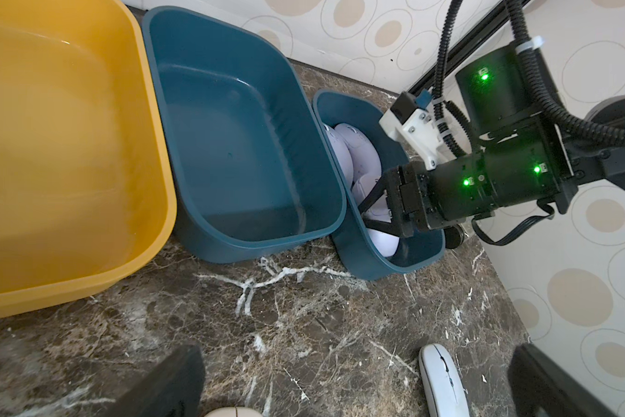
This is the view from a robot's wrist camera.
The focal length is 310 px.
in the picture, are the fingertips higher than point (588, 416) yes
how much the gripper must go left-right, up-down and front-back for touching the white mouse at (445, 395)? right by 103 millimeters, down by 264 millimeters, forward by 149 millimeters
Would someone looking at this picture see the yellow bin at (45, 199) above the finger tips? yes
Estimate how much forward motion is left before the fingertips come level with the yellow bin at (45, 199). roughly 128 millimeters
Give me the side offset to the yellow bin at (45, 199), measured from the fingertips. left by 216 millimeters
